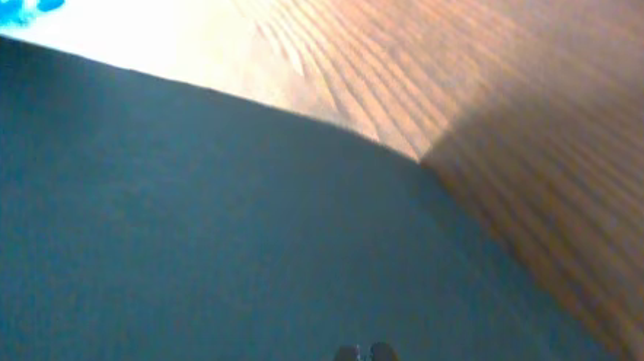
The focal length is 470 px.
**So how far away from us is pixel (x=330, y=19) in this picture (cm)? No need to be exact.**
48

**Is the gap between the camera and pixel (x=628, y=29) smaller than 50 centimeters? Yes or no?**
yes

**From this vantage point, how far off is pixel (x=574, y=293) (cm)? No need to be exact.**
25

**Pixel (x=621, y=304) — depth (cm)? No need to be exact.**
23

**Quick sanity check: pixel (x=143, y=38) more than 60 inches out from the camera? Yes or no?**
no

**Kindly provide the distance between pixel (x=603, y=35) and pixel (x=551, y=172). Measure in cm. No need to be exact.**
9

